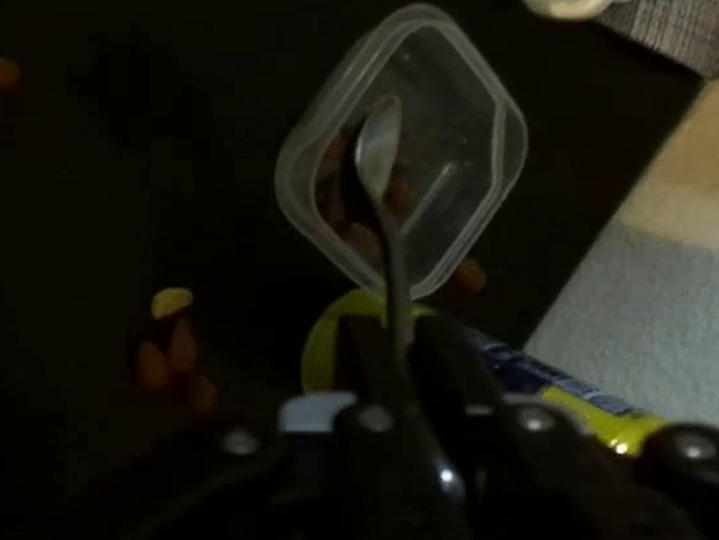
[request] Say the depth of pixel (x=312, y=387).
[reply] 377 millimeters
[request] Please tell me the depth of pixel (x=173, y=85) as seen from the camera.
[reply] 315 millimeters
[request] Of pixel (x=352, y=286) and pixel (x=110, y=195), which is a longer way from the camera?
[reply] Pixel (x=352, y=286)
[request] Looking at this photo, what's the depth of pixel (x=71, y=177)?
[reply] 301 millimeters
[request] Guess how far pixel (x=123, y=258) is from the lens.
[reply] 321 millimeters
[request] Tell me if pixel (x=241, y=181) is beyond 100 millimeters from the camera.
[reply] Yep
